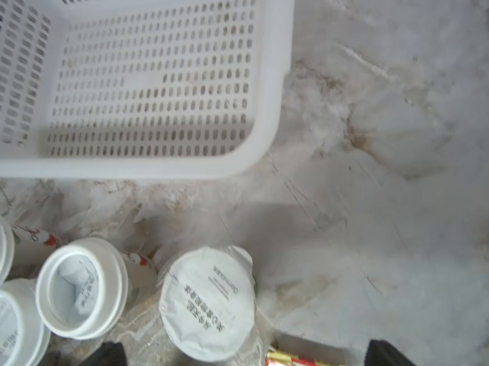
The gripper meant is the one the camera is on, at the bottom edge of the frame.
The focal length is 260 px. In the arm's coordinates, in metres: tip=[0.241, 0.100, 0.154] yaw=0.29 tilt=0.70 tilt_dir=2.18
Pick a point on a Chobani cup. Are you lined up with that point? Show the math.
Chobani cup: pixel (208, 283)
Where the gripper would land if lowered vertically: (288, 302)
Gap right in the picture ≈ -0.050 m
Gap up in the picture ≈ 0.018 m
Picture right, in the arm's axes = (cos(yaw), sin(yaw)) = (cos(0.29), sin(0.29)) = (0.958, 0.286)
Picture up, in the arm's axes = (-sin(yaw), cos(yaw)) = (-0.286, 0.958)
Move = gap right × picture right + gap up × picture up = -0.050 × (0.958, 0.286) + 0.018 × (-0.286, 0.958) = (-0.053, 0.003) m
New position = tip + move = (0.241, 0.100) + (-0.053, 0.003) = (0.188, 0.103) m
Length of the move = √((-0.053)² + 0.003²) = 0.053 m
Lined up (within 0.02 m)? 0.053 ≥ 0.02, so no
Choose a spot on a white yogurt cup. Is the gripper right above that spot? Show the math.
White yogurt cup: pixel (5, 335)
Where the gripper would land if lowered vertically: (288, 302)
Gap right in the picture ≈ -0.228 m
Gap up in the picture ≈ -0.026 m
Picture right, in the arm's axes = (cos(yaw), sin(yaw)) = (cos(0.29), sin(0.29)) = (0.958, 0.286)
Picture up, in the arm's axes = (-sin(yaw), cos(yaw)) = (-0.286, 0.958)
Move = gap right × picture right + gap up × picture up = -0.228 × (0.958, 0.286) + (-0.026) × (-0.286, 0.958) = (-0.211, -0.090) m
New position = tip + move = (0.241, 0.100) + (-0.211, -0.090) = (0.030, 0.010) m
Length of the move = √((-0.211)² + (-0.090)²) = 0.229 m
Lined up (within 0.02 m)? 0.229 ≥ 0.02, so no
